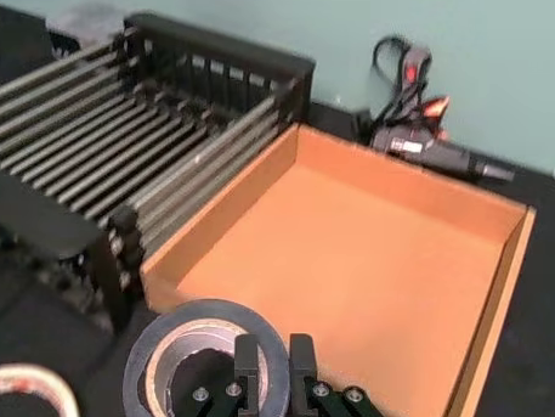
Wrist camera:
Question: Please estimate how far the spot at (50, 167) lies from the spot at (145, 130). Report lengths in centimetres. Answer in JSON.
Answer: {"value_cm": 9.5}

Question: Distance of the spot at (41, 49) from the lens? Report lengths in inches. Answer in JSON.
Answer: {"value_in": 24.7}

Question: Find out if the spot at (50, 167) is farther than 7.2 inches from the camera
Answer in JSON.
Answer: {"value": true}

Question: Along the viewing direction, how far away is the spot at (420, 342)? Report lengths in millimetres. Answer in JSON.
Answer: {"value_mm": 313}

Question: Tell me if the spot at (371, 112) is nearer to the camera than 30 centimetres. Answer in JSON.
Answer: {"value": false}

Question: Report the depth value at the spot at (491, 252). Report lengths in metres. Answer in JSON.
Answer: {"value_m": 0.377}

